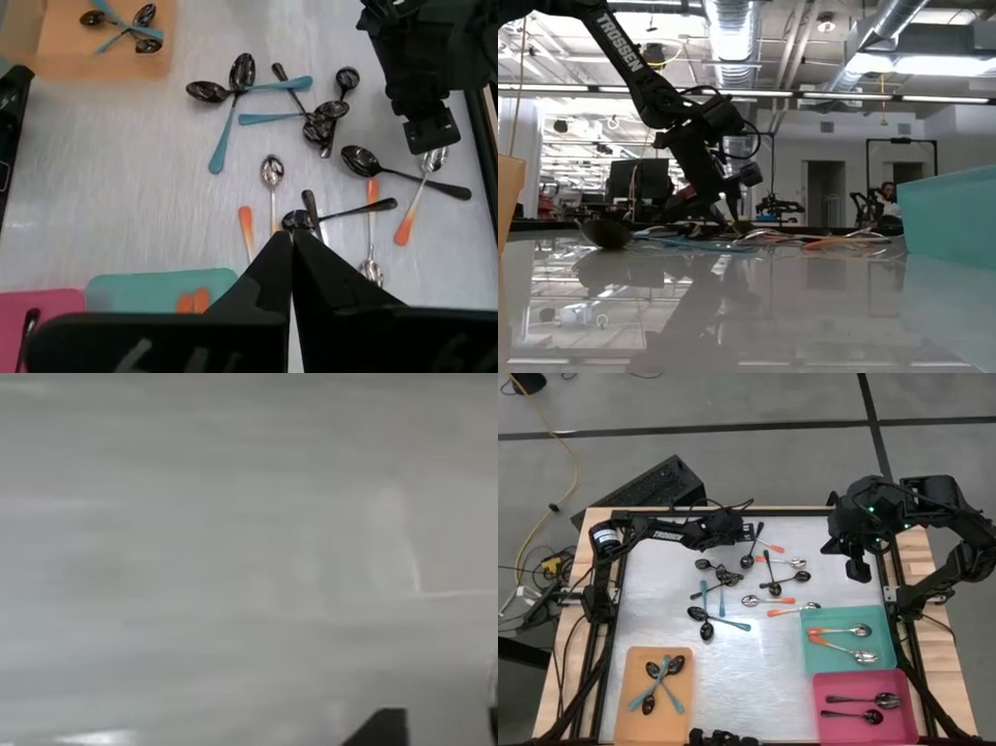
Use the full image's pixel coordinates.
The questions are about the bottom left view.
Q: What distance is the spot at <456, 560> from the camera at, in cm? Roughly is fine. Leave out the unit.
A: 13
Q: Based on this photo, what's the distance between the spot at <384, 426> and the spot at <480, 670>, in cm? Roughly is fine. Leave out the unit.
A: 5
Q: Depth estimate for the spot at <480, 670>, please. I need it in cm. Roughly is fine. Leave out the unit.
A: 12
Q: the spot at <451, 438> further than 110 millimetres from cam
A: Yes
